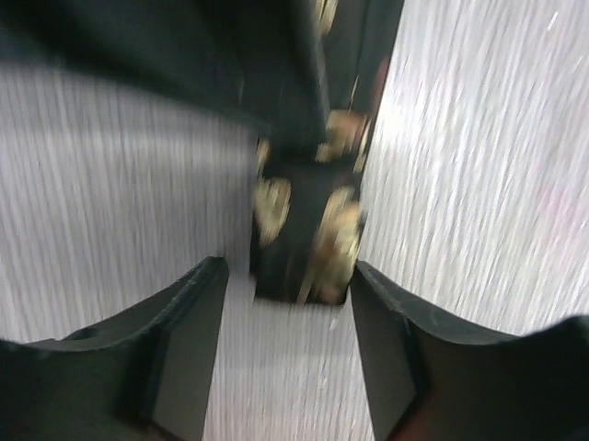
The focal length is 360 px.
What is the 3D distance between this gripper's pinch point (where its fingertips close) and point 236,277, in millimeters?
24

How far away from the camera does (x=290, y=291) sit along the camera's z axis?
13.4 cm

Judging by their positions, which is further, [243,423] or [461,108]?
[243,423]

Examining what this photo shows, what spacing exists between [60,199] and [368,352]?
129mm

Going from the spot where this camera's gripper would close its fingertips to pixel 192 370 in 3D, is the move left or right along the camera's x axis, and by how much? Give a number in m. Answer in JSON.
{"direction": "left", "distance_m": 0.025}

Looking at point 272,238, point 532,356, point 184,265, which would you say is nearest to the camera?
point 532,356

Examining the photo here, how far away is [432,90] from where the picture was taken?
0.439 feet

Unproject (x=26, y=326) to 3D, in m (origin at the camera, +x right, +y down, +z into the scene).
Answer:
(-0.119, 0.046, 0.158)

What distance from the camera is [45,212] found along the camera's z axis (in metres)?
0.14

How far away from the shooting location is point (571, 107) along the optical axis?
138mm

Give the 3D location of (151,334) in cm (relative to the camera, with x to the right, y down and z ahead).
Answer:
(-2.9, 2.3, 7.3)

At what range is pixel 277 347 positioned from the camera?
6.62 inches

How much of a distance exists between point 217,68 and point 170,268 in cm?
9.2

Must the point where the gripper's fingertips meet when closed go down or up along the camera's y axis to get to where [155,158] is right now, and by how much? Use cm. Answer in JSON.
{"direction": "up", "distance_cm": 4.3}

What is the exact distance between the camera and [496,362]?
0.152 feet

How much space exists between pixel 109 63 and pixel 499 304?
17.8cm

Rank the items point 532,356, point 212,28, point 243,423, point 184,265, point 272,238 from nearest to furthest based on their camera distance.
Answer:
point 532,356 < point 212,28 < point 272,238 < point 184,265 < point 243,423

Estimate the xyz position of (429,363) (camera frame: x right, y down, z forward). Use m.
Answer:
(0.025, 0.026, 0.066)

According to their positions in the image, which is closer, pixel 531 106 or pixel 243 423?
pixel 531 106

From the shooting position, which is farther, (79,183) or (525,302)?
(525,302)

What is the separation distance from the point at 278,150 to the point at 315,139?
1.3cm

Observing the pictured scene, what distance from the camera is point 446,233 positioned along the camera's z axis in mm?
153

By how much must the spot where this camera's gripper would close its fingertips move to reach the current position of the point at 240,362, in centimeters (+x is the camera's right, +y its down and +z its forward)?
(-2.2, 4.8, 2.1)

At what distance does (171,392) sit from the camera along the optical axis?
83 millimetres

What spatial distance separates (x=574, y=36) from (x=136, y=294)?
19.8 centimetres

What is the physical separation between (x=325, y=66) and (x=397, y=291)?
7.6cm

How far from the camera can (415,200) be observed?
14.8 cm
